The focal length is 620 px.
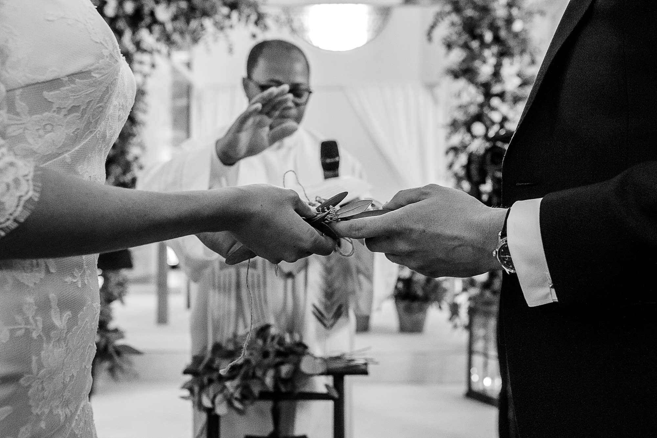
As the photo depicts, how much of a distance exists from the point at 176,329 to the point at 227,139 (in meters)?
4.30

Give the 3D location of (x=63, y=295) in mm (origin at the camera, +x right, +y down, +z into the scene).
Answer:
(-423, 122, 987)

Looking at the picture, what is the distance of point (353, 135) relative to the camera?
8.84m

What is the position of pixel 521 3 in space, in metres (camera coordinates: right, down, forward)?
(1.30, -1.45, 4.16)

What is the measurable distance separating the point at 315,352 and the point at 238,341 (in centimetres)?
30

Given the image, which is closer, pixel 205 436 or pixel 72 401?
pixel 72 401

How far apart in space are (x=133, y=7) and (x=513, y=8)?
247 cm

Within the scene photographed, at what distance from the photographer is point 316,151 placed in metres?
2.67

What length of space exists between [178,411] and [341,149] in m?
2.52

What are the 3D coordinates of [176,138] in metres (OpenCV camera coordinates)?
(-2.13, -1.12, 8.63)

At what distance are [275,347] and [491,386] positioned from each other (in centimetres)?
274

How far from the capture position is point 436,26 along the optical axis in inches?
179

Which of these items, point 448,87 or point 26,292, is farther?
point 448,87

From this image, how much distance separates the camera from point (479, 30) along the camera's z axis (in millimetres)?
4207

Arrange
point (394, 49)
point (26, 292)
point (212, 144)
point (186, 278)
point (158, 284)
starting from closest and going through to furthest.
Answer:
point (26, 292)
point (212, 144)
point (158, 284)
point (186, 278)
point (394, 49)

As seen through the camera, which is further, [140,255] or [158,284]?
[140,255]

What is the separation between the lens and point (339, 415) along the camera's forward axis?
2293mm

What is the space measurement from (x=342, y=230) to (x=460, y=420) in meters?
3.35

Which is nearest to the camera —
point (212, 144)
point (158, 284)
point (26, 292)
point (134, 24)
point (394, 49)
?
point (26, 292)

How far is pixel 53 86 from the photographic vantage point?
36.1 inches

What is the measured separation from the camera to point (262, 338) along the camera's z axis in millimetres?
2318

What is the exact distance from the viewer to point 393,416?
13.8ft

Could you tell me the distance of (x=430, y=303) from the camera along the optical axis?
18.8 ft
